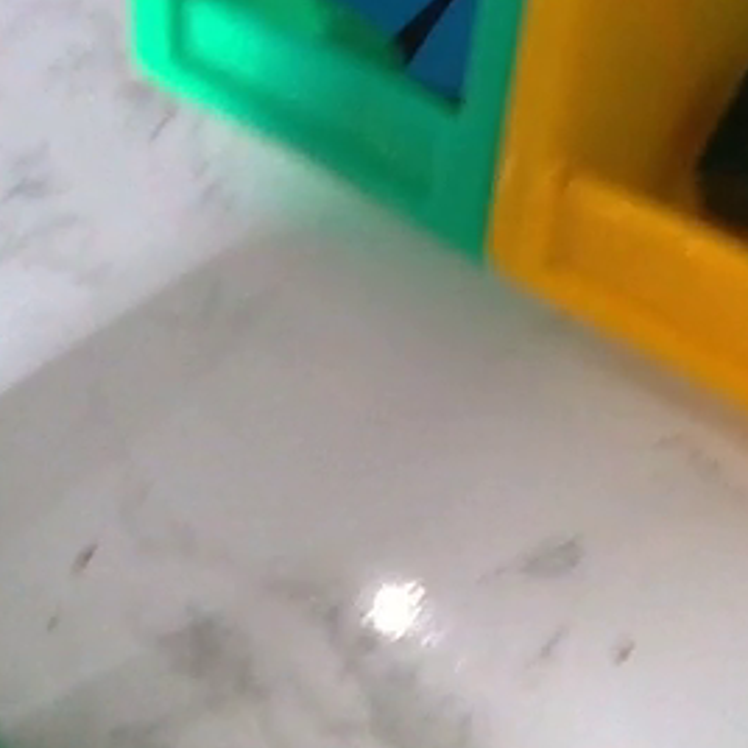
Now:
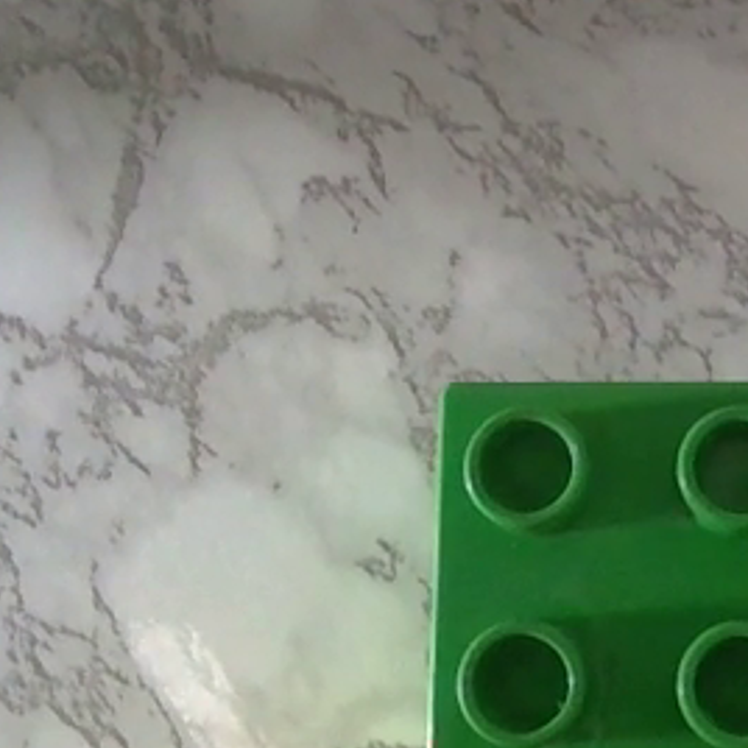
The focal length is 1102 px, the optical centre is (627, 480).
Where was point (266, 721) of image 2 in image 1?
out of view
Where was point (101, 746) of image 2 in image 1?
out of view
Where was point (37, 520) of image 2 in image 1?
out of view
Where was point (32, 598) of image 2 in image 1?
out of view
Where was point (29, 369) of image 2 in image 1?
out of view
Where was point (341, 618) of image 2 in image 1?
out of view
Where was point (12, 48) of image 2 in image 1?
out of view
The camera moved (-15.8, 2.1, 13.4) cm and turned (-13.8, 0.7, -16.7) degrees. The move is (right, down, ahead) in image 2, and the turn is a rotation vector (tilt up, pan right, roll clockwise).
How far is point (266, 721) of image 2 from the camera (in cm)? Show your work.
Match in image 1: out of view, so can't triangulate
Depth ~ 10.5 cm
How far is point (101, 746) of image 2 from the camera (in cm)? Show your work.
Match in image 1: out of view, so can't triangulate
Depth ~ 10.6 cm
